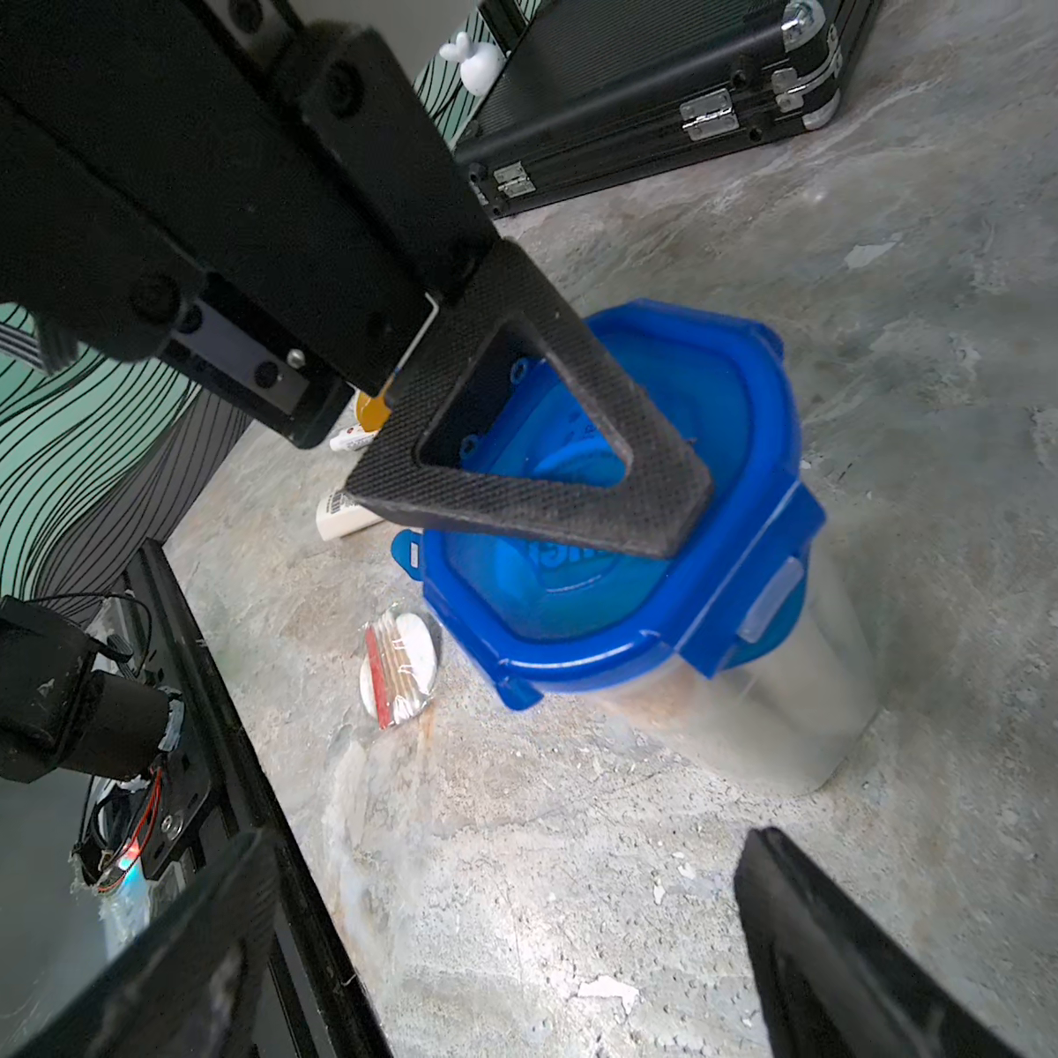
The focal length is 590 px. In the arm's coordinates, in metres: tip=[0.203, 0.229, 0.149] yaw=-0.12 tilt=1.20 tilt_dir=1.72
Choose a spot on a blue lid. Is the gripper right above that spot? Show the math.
Blue lid: pixel (602, 549)
Going straight down, the gripper lands at: (752, 943)
Gap right in the picture: about 0.027 m, after correcting for the viewing angle (in raw pixels, the point is left of the landing spot)
Gap up in the picture: about 0.042 m
Picture right, in the arm's axes = (cos(yaw), sin(yaw)) = (cos(-0.12), sin(-0.12)) = (0.993, -0.120)
Picture up, in the arm's axes = (-sin(yaw), cos(yaw)) = (0.120, 0.993)
Move = gap right * picture right + gap up * picture up = 0.027 * (0.993, -0.120) + 0.042 * (0.120, 0.993) = (0.032, 0.038) m
Target = tip + move = (0.203, 0.229) + (0.032, 0.038) = (0.235, 0.267) m
Distance to move = sqrt(0.032^2 + 0.038^2) = 0.050 m
Lined up (within 0.02 m)? 0.050 >= 0.02, so no
